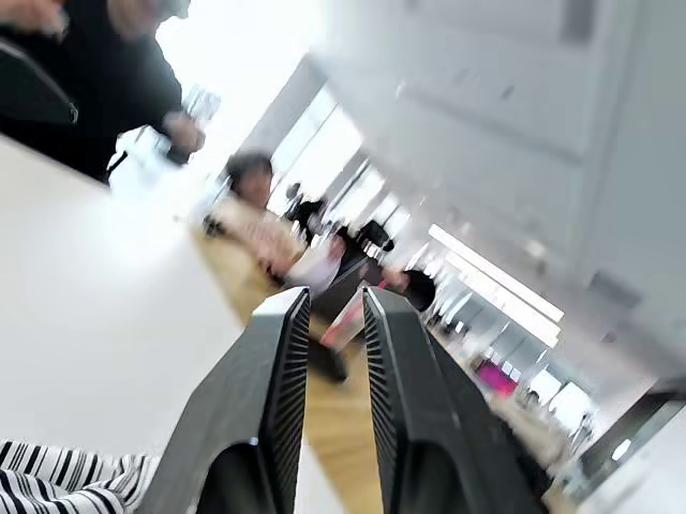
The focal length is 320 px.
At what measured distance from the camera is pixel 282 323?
72mm

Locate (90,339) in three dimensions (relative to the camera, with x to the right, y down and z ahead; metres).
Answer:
(-0.237, 0.061, 0.308)

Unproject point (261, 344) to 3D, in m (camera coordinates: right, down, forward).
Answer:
(-0.017, 0.014, 0.068)

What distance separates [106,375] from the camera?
291 millimetres

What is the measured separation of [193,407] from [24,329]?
1.032 ft

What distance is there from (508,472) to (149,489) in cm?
5.9

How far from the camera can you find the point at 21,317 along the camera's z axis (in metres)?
0.276

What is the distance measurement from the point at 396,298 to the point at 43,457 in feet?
0.890

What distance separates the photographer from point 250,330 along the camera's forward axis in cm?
7.3

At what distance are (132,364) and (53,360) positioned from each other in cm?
6.4

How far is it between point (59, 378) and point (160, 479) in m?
0.284

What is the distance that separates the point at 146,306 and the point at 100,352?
0.344ft

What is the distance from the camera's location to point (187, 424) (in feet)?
0.204

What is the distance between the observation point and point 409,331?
6.7cm

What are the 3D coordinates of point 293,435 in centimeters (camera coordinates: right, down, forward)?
(-1.0, 3.3, 6.7)

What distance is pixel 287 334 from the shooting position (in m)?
0.069

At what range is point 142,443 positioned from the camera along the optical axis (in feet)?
0.867

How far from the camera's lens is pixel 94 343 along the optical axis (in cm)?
30.9
